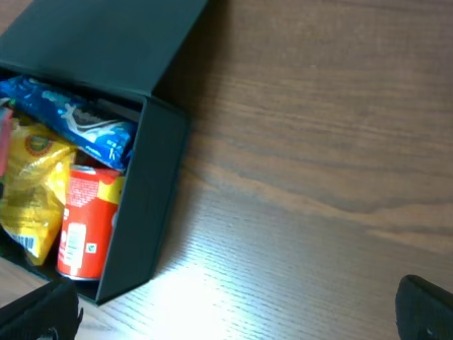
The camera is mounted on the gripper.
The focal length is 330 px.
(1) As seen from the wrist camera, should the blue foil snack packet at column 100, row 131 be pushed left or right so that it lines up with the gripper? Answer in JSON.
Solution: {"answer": "right"}
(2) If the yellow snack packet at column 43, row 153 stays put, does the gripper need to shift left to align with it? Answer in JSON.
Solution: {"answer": true}
